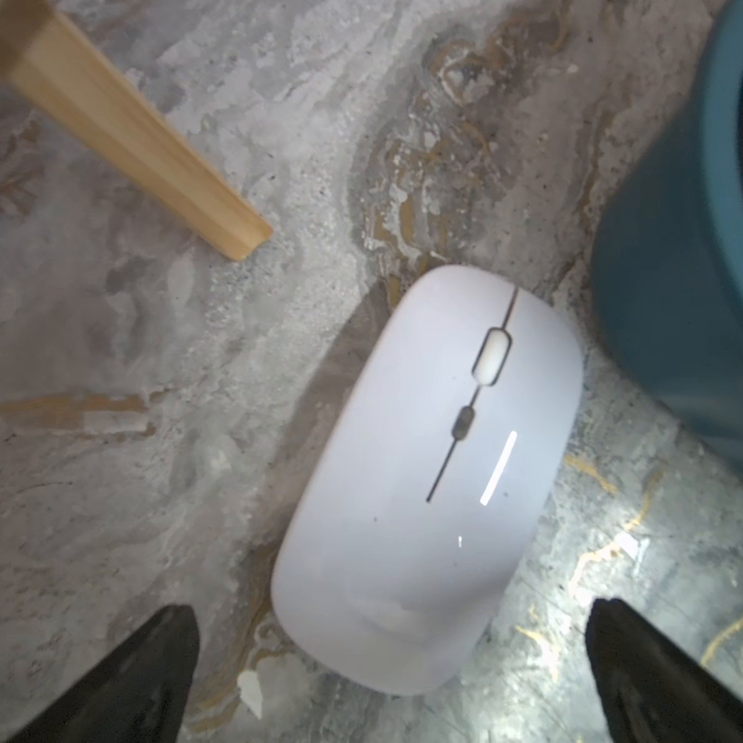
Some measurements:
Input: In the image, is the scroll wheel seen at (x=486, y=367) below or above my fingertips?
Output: Above
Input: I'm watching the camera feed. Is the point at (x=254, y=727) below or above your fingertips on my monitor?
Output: Below
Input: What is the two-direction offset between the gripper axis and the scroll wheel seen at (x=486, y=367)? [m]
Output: 0.023 m to the right, 0.044 m up
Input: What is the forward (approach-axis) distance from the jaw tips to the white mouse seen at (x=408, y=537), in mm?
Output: About 11 mm
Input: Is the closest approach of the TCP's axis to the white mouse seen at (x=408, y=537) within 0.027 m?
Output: Yes
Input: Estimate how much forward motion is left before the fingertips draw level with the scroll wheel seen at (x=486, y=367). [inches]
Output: About 1.2 in
